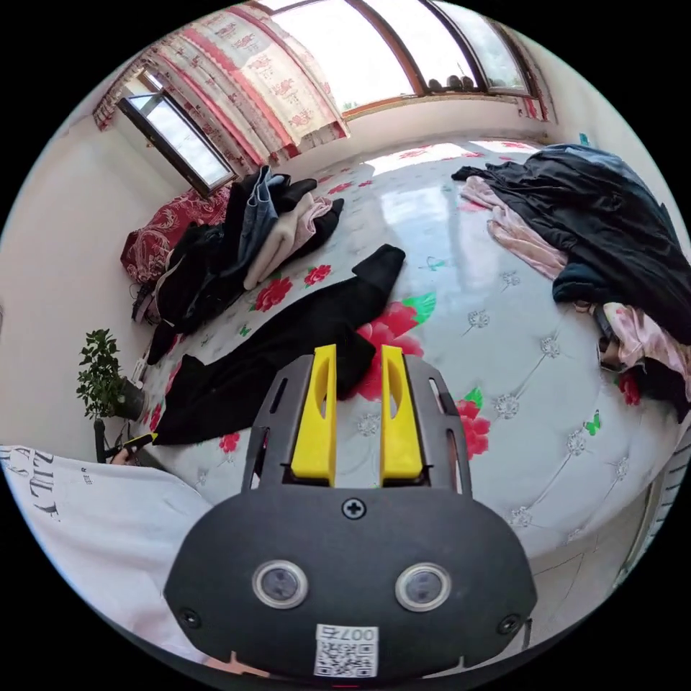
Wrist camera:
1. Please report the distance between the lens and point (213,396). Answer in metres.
0.413 meters
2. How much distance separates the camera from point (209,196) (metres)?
1.051 meters
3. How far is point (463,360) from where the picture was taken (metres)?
0.259 meters
